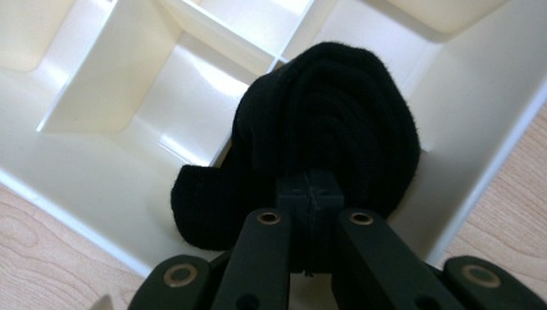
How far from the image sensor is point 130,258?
0.065 meters

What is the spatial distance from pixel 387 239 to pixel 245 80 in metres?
0.101

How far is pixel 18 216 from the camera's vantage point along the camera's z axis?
0.490 ft

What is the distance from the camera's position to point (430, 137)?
0.265 feet

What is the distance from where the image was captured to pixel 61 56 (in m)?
0.142

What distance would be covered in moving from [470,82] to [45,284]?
8.55 inches

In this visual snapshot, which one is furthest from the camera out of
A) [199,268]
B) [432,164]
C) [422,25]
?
[422,25]

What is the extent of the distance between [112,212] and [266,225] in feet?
0.145

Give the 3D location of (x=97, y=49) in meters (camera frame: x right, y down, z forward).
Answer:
(-0.061, -0.036, 0.096)

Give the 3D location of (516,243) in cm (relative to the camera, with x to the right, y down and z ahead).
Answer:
(11.9, 4.3, 13.6)

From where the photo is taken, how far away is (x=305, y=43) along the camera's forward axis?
5.16 inches

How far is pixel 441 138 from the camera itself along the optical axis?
89 mm

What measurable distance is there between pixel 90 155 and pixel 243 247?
76 millimetres

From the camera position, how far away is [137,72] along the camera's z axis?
0.124m

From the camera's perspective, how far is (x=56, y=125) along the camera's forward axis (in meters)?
0.099

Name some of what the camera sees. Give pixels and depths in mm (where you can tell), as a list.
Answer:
- white divided tray (97, 175): 93 mm
- rolled black sock (323, 129)

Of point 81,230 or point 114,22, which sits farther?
point 114,22

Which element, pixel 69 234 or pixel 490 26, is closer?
pixel 490 26
